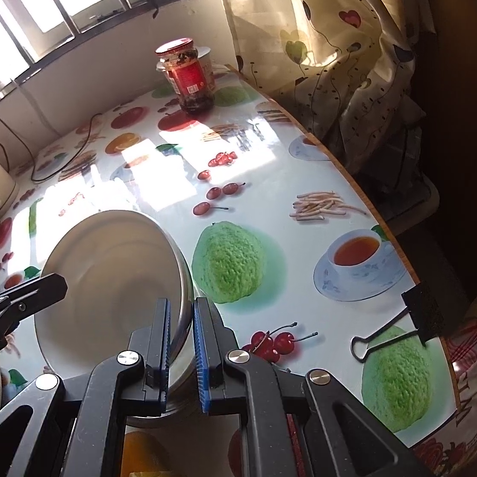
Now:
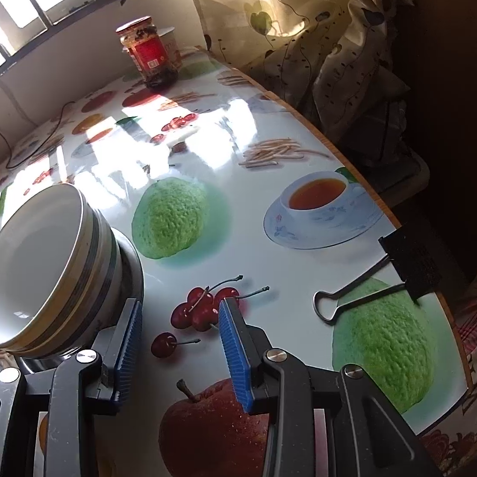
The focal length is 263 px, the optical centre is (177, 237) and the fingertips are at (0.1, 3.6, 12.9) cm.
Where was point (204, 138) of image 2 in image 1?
[254, 182]
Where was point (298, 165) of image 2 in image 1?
[341, 222]
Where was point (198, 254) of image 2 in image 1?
[258, 302]
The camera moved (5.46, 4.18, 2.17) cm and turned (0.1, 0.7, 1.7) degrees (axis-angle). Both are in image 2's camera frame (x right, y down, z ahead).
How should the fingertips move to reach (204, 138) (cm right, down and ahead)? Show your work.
In image 1: (254, 182)
Lens distortion: small
Corrected for the turn = (254, 182) rotated by (-0.1, -0.7, -1.7) degrees = (249, 180)
Disparity in x = 249 - 204 = 45 px
Pixels from centre = 249 - 177 = 72 px
Depth = (focal length * move right - pixels from centre * move ahead) / disparity = (263 * 5.46 - 72 * 2.17) / 45 = (1435.98 - 156.24) / 45 = 1279.74 / 45 = 28.4 cm
Right of the camera: about 3.1 cm
Down from the camera: about -11.4 cm
Offset = (right, down, depth) - fingertips = (3.1, -11.4, 28.4) - (0.1, 3.6, 12.9) = (3.0, -15.0, 15.5) cm
Between the fingers? no
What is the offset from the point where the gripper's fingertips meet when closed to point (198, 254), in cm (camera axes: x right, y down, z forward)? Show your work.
In image 1: (258, 302)
Lens distortion: too large to triangulate
Estimated depth: about 19.7 cm
Right of the camera = (x - centre x) * depth / focal length = (198 - 177) * 19.7 / 263 = 1.6 cm
Down from the camera = (y - centre y) * depth / focal length = (254 - 237) * 19.7 / 263 = 1.3 cm
Offset = (right, down, depth) - fingertips = (1.6, 1.3, 19.7) - (0.1, 3.6, 12.9) = (1.5, -2.3, 6.8) cm
Between the fingers? no
